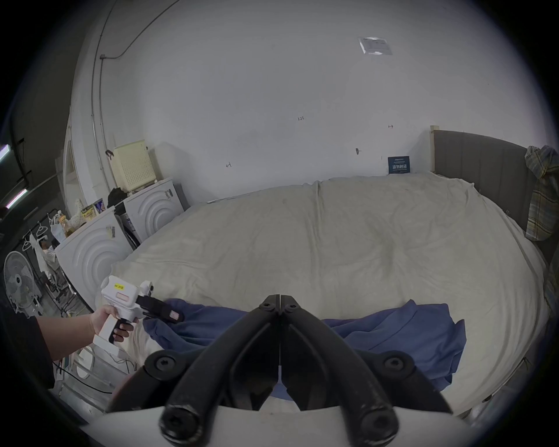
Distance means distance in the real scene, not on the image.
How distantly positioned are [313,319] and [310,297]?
0.301 metres

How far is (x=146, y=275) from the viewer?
0.553m

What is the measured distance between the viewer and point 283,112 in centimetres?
97.5

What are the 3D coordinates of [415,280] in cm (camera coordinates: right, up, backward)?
(31.5, -13.2, -28.5)

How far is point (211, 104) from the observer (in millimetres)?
1017

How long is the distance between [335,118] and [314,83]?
284 mm

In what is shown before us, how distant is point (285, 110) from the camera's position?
3.162 ft

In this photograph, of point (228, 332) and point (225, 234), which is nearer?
point (228, 332)

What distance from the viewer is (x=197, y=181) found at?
1.408 metres

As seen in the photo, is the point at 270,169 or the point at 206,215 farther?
the point at 270,169

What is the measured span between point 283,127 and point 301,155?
0.794ft

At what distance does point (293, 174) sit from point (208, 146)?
0.756 metres

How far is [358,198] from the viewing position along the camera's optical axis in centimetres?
71.5

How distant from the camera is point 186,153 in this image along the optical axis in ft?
4.205

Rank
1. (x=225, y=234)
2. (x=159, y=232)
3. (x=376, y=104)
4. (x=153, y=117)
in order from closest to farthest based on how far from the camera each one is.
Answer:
(x=225, y=234)
(x=376, y=104)
(x=159, y=232)
(x=153, y=117)

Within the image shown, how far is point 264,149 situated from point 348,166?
24.45 inches

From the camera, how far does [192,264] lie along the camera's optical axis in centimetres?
55.5

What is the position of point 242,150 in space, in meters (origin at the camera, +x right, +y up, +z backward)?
(-0.288, 0.563, -1.181)

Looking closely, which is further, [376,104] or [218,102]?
[218,102]

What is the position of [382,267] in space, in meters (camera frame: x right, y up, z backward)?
(0.259, -0.110, -0.354)

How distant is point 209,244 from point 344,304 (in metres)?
0.566

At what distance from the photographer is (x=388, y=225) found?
481 millimetres

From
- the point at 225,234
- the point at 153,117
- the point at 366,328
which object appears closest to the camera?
the point at 366,328
